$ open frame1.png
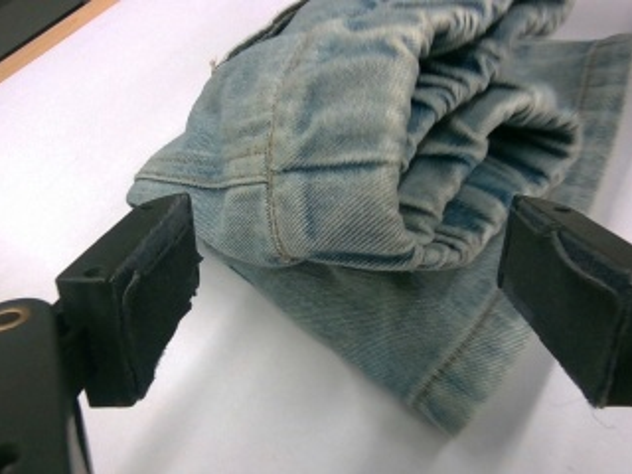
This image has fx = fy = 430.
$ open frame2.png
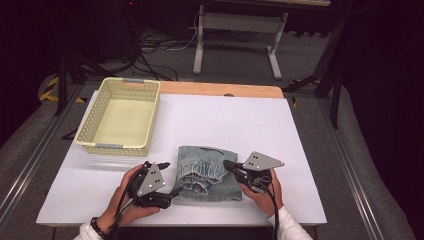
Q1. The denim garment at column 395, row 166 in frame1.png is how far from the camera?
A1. approx. 116 millimeters

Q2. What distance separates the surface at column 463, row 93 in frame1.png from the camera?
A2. approx. 152 millimeters

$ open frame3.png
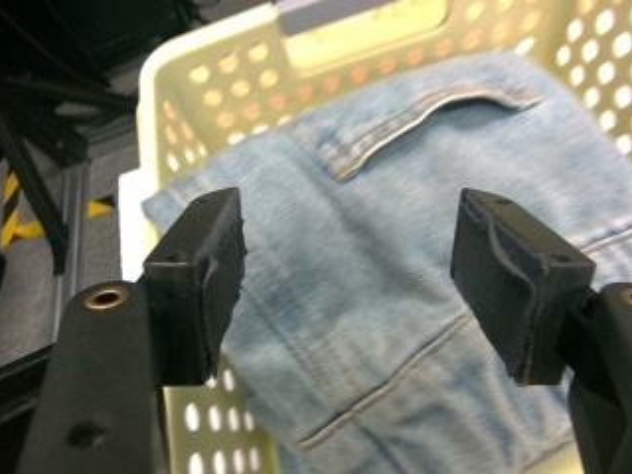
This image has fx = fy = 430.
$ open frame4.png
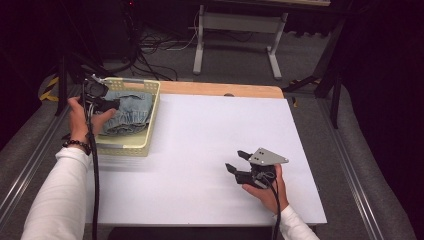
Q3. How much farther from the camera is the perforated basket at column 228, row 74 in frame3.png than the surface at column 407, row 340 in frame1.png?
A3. 53 millimeters

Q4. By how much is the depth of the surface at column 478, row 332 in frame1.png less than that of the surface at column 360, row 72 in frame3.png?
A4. 72 millimeters

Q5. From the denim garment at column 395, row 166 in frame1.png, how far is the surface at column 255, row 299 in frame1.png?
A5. approx. 101 millimeters

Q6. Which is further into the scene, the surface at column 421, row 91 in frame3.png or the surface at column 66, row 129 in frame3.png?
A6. the surface at column 66, row 129 in frame3.png

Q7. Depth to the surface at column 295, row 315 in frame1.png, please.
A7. approx. 182 millimeters

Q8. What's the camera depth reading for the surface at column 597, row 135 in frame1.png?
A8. approx. 197 millimeters

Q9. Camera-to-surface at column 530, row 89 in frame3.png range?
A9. approx. 178 millimeters

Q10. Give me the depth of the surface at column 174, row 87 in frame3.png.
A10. approx. 210 millimeters

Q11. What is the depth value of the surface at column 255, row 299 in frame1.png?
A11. approx. 192 millimeters

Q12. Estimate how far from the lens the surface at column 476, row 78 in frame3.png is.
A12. approx. 178 millimeters

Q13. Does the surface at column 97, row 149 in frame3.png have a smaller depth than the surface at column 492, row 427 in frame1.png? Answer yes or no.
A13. no

